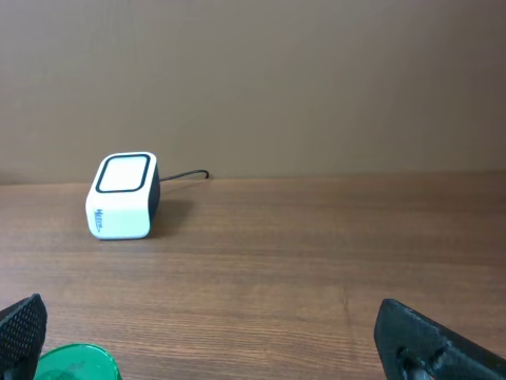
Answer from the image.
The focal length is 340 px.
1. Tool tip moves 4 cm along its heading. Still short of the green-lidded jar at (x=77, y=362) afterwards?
Yes.
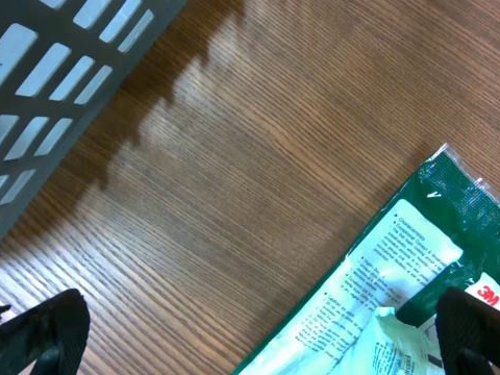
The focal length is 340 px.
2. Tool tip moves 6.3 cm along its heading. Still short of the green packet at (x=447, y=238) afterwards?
Yes.
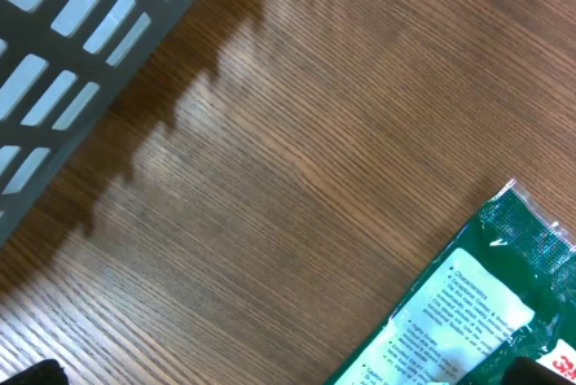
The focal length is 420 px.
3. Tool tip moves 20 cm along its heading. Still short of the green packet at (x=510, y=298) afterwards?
No.
